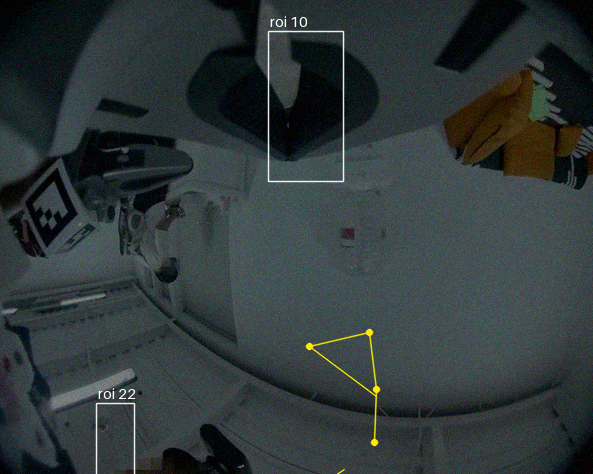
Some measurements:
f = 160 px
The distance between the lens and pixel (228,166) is 1183 mm.
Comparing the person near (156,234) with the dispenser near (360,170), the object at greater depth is the person.
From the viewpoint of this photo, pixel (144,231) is 1049 mm away.
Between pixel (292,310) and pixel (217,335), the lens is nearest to pixel (292,310).
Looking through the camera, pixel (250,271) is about 1406 mm away.
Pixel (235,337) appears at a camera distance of 1887 mm.
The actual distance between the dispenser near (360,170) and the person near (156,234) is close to 1604 mm.
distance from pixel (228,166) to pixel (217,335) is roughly 2288 mm
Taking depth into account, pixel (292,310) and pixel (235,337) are 1288 mm apart.
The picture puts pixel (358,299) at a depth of 1031 mm.
